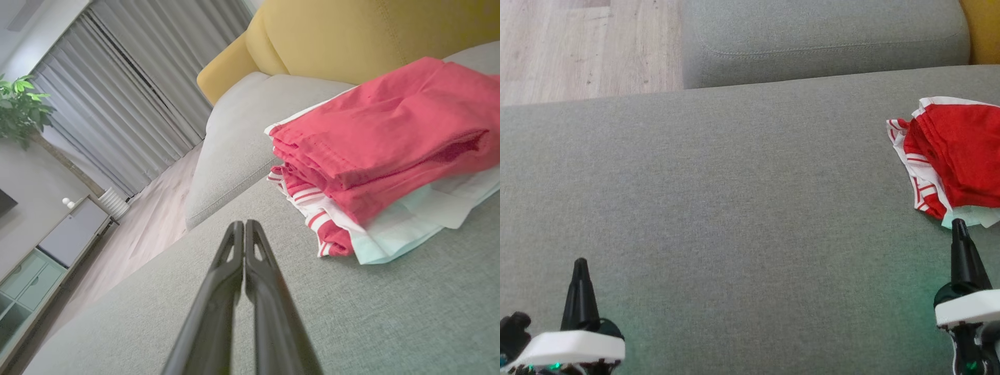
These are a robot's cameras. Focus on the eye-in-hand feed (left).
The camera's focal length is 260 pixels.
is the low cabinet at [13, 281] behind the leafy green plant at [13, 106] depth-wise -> No
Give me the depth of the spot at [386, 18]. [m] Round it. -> 0.47
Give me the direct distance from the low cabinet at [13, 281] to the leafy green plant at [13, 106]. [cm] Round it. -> 187
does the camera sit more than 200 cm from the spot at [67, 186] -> Yes
